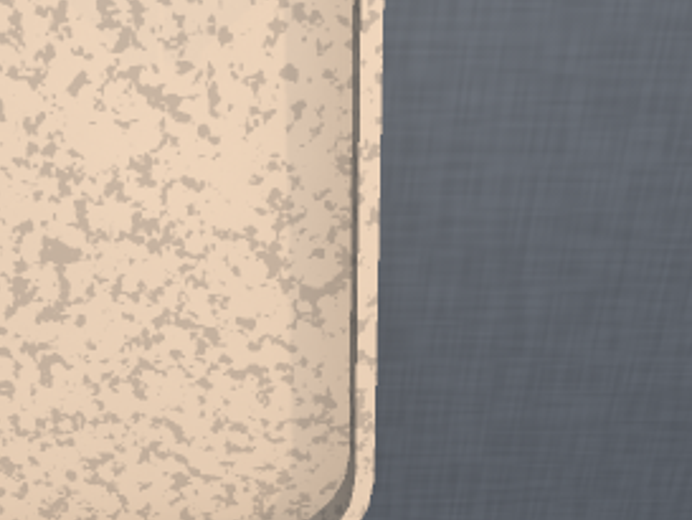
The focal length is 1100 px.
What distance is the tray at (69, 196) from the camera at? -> Roughly 22.1 cm
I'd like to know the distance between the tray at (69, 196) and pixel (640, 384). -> Roughly 13.7 cm
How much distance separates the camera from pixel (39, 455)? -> Roughly 25.0 cm
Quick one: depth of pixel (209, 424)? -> Roughly 25.2 cm
